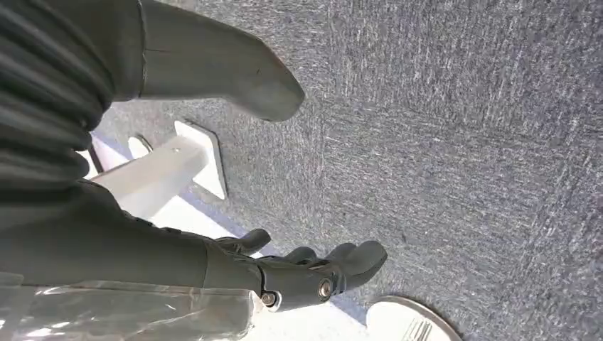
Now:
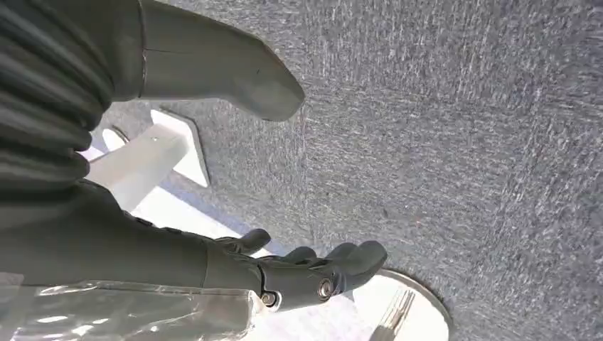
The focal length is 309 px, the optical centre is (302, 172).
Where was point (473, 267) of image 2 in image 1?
[498, 303]
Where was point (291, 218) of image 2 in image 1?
[306, 236]
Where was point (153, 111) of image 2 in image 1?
[177, 123]
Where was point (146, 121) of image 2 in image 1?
[170, 131]
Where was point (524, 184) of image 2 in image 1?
[556, 218]
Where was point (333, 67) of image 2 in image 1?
[355, 87]
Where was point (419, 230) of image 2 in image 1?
[438, 258]
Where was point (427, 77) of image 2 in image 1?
[453, 101]
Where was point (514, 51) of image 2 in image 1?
[548, 78]
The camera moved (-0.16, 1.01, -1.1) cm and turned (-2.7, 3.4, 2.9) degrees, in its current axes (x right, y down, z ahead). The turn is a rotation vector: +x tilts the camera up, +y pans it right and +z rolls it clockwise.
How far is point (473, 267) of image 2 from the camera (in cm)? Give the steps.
Match in image 1: (498, 303)
Lens distortion: small
Corrected for the turn = (498, 303) rotated by (2.7, -3.4, -2.9) degrees = (476, 273)
Disparity in y = 273 - 267 = 6 px, too small to triangulate
Depth by eye: about 74.4 cm
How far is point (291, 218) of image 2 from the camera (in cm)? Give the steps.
Match in image 1: (306, 236)
Lens distortion: small
Corrected for the turn = (306, 236) rotated by (2.7, -3.4, -2.9) degrees = (291, 221)
Disparity in y = 221 - 218 = 3 px, too small to triangulate
Depth by eye: about 108.2 cm
